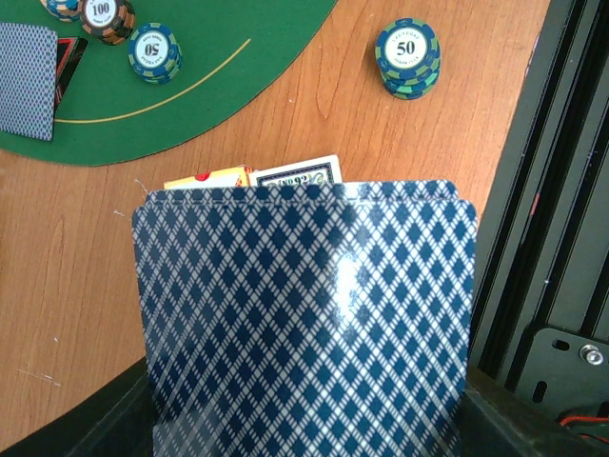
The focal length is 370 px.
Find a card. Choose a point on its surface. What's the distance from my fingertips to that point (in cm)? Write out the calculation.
Where the fingertips would meet: pixel (303, 364), depth ≈ 9.5 cm
Card: pixel (322, 170), depth ≈ 25.6 cm
Forward = object depth - fingertip depth = 25.6 - 9.5 = 16.1 cm
Right of the fingertips ≈ 1.4 cm
Down from the fingertips ≈ -7.5 cm
Total distance = √(forward² + right² + down²) = √(16.1² + 1.4² + (-7.5)²) = 17.8 cm
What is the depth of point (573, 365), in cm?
24.5
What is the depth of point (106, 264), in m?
0.31
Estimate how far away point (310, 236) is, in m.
0.06
